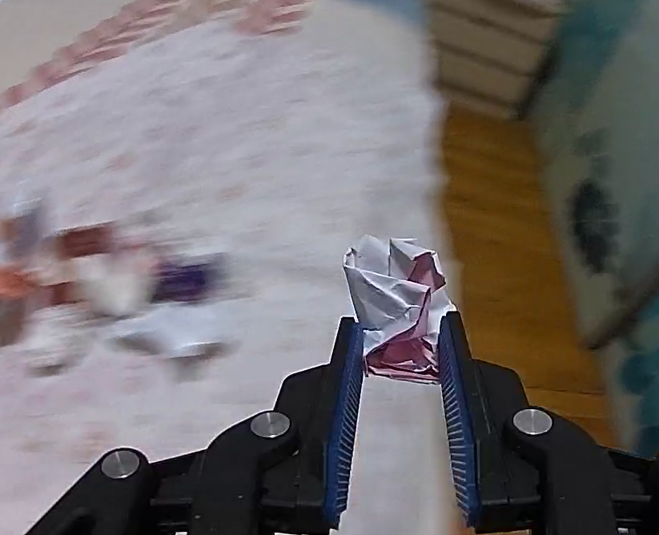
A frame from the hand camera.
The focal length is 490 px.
> Depth to the point at [14, 484], please. Give it in centimeters. Reply in plain English.
23.3 cm.
> How far away from the viewer does the point at [605, 394] sit in centimeters? Reply in plain English.
Around 101.8 cm.
> is the point at [125, 415] behind the point at [194, 72] depth-wise
Nope
> How do the point at [557, 159] and the point at [427, 492] compare, which is closer to the camera? Reply in plain English.
It's the point at [427, 492].
> Give me the direct distance from the point at [605, 394] to the point at [427, 492]. Give it in centimeters. Reply in plain English.
Roughly 90.5 cm in a straight line.
> Need depth of the point at [86, 411] from the camera. Give it in centimeters. Reply in plain English.
About 29.0 cm.
